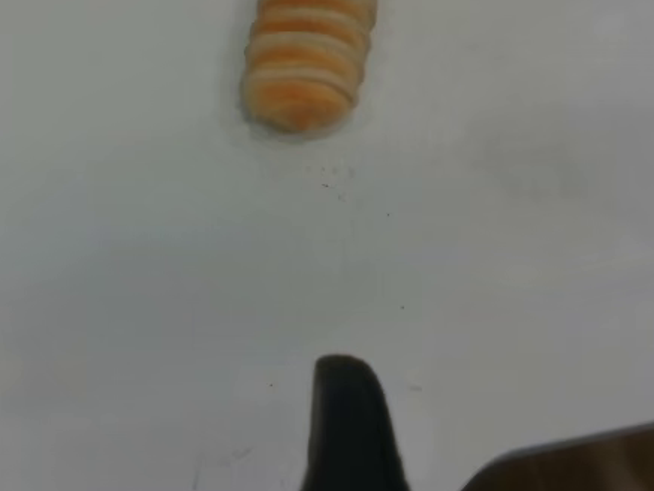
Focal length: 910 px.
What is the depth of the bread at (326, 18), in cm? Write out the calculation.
Physical size ≈ 6.1 cm
Edge pixels: (260, 4), (371, 28)
Apparent size = √((371 - 260)² + (28 - 4)²) = 114 px
Depth = focal length × physical size / apparent size = 910 × 6.1 / 114 = 48.7 cm
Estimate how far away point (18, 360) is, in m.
0.445
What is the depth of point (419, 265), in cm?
45.7
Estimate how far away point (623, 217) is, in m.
0.464
